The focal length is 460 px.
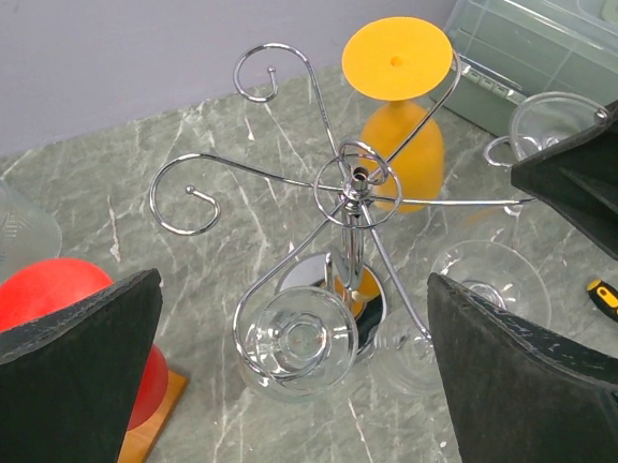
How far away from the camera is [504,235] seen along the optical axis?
0.636 metres

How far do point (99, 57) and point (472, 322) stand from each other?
64.1cm

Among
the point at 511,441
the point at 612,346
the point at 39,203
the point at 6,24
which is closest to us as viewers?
the point at 511,441

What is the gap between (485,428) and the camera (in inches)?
3.87

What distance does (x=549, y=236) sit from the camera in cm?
63.6

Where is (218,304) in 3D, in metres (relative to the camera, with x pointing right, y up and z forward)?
(-0.116, -0.094, 0.596)

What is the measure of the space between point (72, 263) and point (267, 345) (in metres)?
0.127

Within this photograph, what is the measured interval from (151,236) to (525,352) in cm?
60.6

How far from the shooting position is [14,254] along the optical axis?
343 mm

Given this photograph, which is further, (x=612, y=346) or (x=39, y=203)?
(x=39, y=203)

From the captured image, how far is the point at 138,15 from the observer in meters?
0.572

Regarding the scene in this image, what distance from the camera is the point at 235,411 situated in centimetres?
54.6

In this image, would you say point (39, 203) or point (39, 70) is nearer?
point (39, 70)

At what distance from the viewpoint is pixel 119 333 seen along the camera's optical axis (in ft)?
0.393

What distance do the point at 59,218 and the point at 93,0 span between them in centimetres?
29.1

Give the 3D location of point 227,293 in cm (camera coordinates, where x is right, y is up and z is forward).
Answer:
(-10.5, -8.0, 60.3)

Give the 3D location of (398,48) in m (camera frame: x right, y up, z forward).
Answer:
(0.063, 0.129, 0.325)

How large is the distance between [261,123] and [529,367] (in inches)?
26.22

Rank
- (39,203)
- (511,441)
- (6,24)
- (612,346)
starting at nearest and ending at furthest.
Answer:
(511,441)
(6,24)
(612,346)
(39,203)

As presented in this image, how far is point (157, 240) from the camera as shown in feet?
2.071

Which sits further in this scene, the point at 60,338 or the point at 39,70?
the point at 39,70

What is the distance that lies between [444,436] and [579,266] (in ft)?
0.964

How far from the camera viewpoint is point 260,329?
0.814 feet
